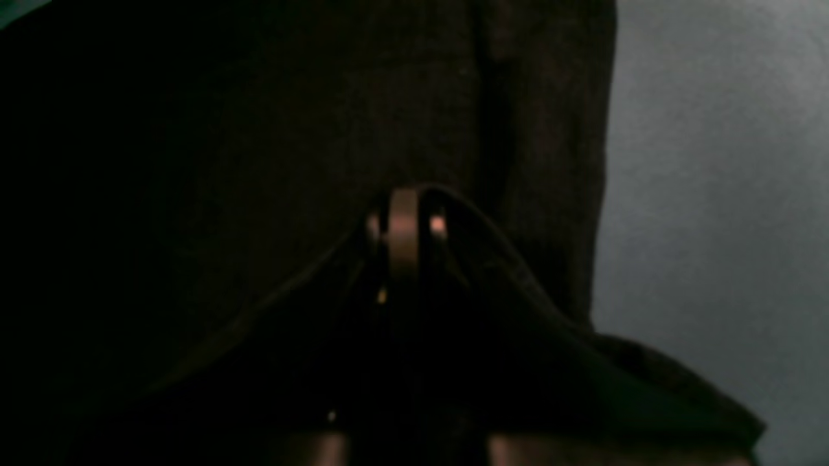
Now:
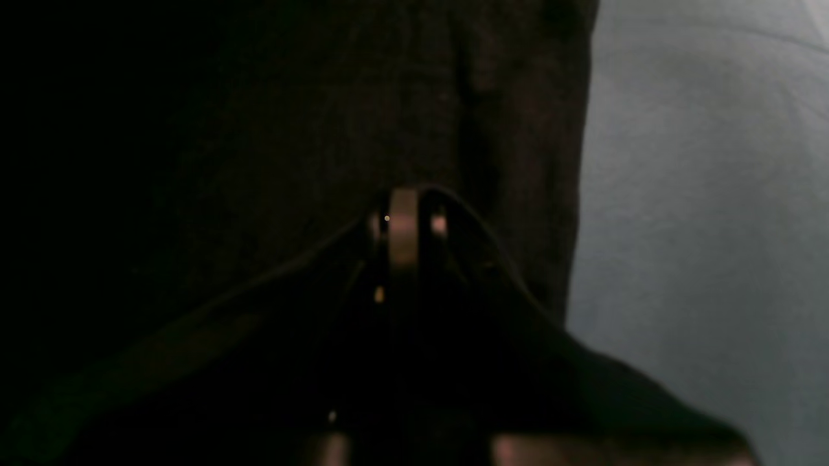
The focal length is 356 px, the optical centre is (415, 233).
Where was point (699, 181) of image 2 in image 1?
[739, 131]
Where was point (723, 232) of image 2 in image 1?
[768, 181]
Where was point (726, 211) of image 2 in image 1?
[771, 160]
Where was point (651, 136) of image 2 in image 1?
[685, 88]
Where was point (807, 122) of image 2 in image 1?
out of view
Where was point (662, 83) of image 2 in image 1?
[695, 34]
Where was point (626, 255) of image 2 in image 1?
[660, 210]
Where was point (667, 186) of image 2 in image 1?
[703, 138]
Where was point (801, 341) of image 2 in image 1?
out of view
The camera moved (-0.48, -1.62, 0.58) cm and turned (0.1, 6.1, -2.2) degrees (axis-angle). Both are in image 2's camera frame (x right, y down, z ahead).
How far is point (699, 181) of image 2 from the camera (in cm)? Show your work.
Match in image 1: (739, 131)
Lens distortion: small
Without the rotation = (739, 131) rotated by (-0.1, -6.1, 2.2) degrees = (679, 151)
Disparity in y = 151 - 181 = -30 px
Pixels from centre = 151 - 233 = -82 px
Depth = (focal length * move down - pixels from centre * move ahead) / disparity = (356 * (-1.62) - (-82) * 0.58) / (-30) = (-576.72 - (-47.56)) / (-30) = -529.16 / (-30) = 17.6 cm
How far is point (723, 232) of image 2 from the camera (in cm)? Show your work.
Match in image 1: (768, 181)
Lens distortion: small
Without the rotation = (768, 181) rotated by (-0.1, -6.1, 2.2) degrees = (701, 198)
Disparity in y = 198 - 232 = -34 px
Pixels from centre = 198 - 233 = -35 px
Depth = (focal length * move down - pixels from centre * move ahead) / disparity = (356 * (-1.62) - (-35) * 0.58) / (-34) = (-576.72 - (-20.3)) / (-34) = -556.42 / (-34) = 16.4 cm
